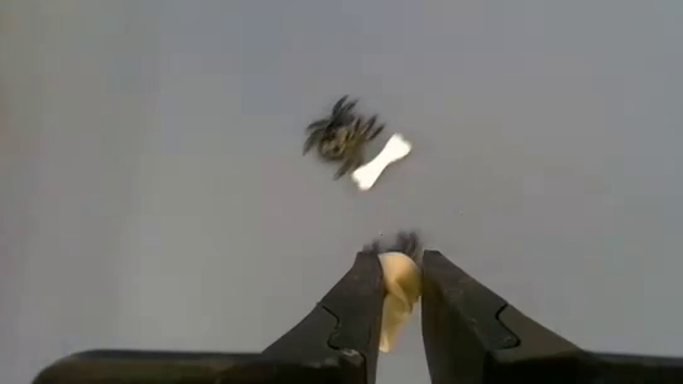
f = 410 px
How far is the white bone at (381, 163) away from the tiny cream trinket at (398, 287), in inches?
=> The distance is about 3.0 in.
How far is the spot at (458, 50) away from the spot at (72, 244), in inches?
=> The distance is about 7.5 in.
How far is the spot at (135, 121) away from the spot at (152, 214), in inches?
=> The distance is about 1.7 in.
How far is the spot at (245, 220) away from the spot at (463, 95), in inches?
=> The distance is about 4.2 in.
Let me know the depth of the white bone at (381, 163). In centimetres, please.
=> That's 16.7 cm.
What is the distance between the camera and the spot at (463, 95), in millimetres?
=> The camera is 169 mm from the spot at (463, 95).
